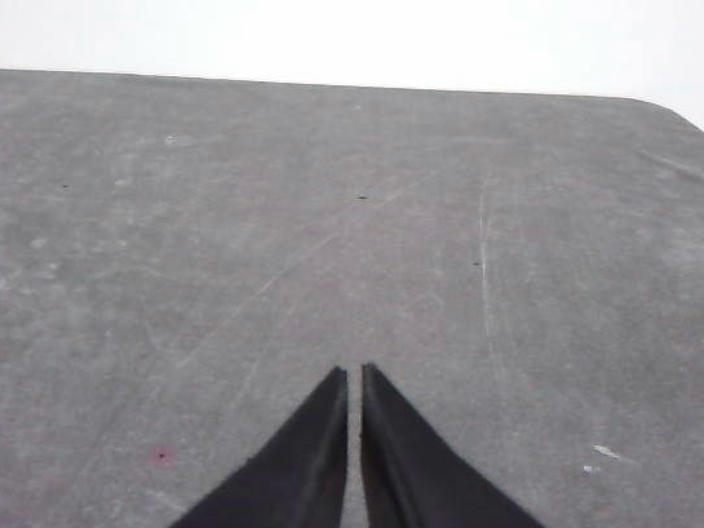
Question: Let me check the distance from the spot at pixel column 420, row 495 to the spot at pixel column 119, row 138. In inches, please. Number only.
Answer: 20.4

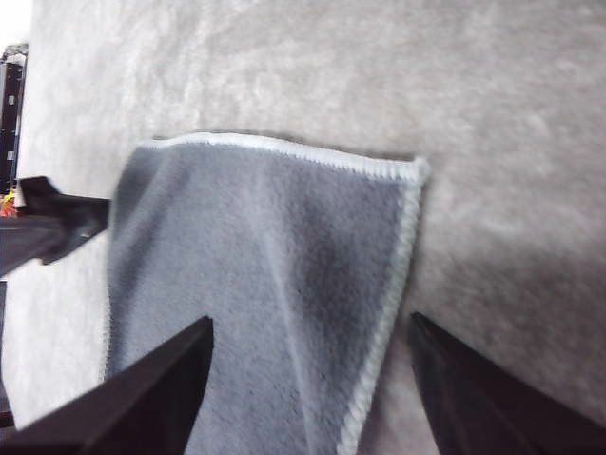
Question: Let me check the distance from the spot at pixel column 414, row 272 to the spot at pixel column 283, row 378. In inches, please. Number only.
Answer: 2.9

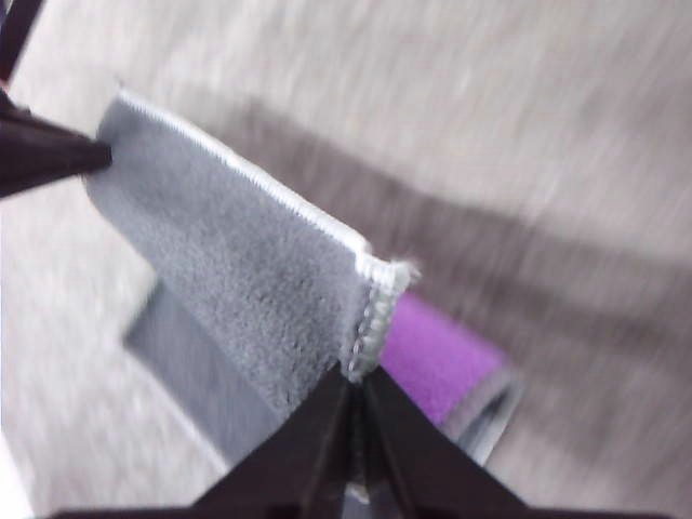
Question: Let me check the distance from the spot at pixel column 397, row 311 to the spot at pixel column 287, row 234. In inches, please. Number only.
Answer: 2.1

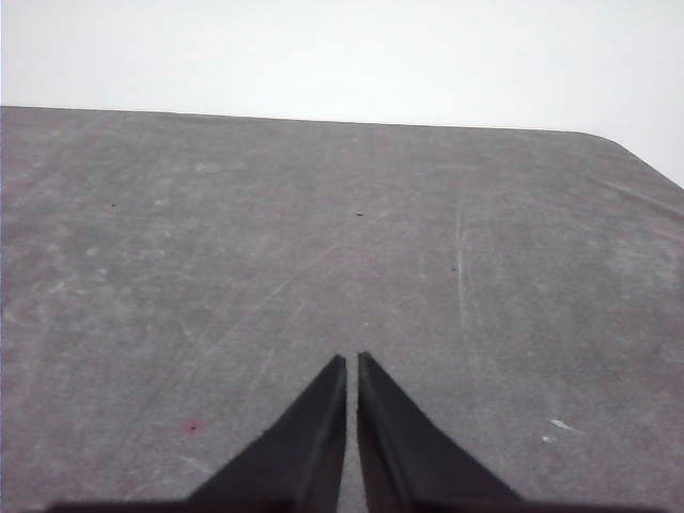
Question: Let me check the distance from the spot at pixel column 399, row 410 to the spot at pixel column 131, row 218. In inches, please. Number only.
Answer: 15.6

